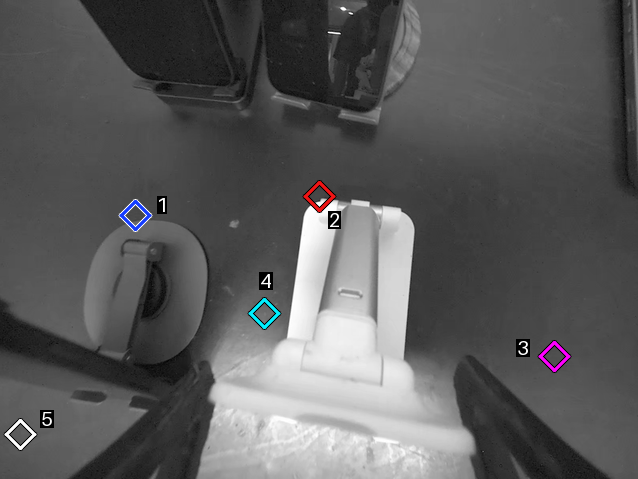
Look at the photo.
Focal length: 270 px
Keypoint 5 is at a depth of 0.184m.
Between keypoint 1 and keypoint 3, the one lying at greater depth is keypoint 1.
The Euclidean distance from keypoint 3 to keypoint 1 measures 0.272m.
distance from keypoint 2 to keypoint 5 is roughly 0.234m
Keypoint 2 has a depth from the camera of 0.174m.
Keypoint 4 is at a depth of 0.172m.
